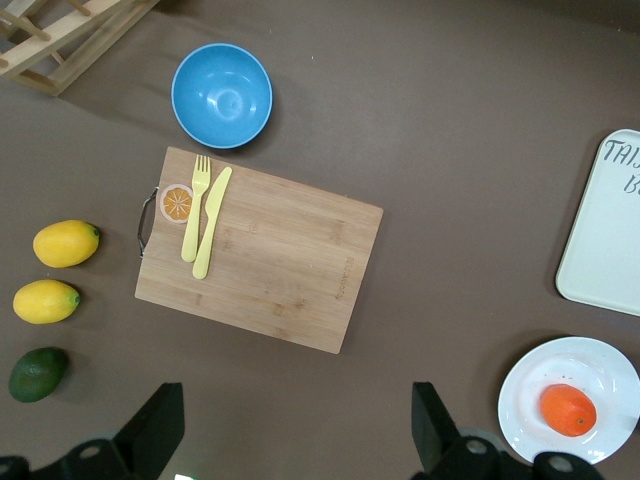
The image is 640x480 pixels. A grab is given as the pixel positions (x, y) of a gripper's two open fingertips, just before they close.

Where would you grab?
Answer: [[62, 214], [79, 271]]

